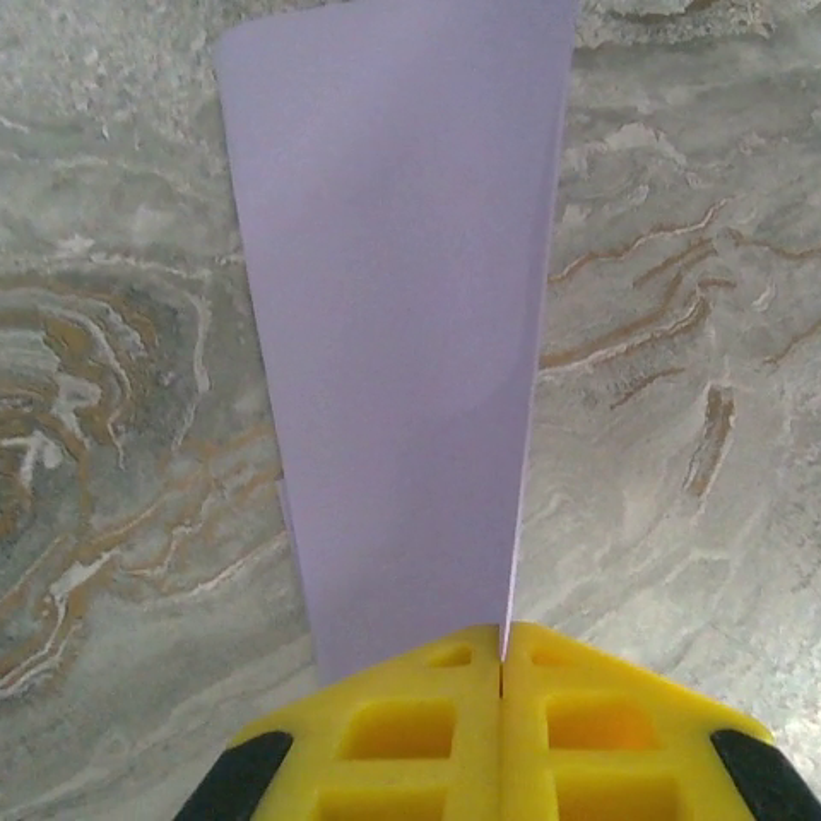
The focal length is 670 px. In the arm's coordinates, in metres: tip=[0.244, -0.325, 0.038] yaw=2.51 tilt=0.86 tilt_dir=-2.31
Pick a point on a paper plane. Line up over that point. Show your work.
Paper plane: at (402, 342)
Spot straight below the gripper: (481, 670)
Gap right in the image: about -0.016 m
Gap up in the image: about 0.059 m
Image right, in the arm's axes = (cos(yaw), sin(yaw)) = (cos(2.51), sin(2.51)) = (-0.807, 0.590)
Image up, in the arm's axes = (-sin(yaw), cos(yaw)) = (-0.590, -0.807)
Move = gap right * image right + gap up * image up = -0.016 * (-0.807, 0.590) + 0.059 * (-0.590, -0.807) = (-0.022, -0.057) m
New position = tip + move = (0.244, -0.325) + (-0.022, -0.057) = (0.222, -0.382) m
Distance to move = sqrt((-0.022)^2 + (-0.057)^2) = 0.061 m
Lined up already (within 0.02 m)? 0.061 >= 0.02, so no
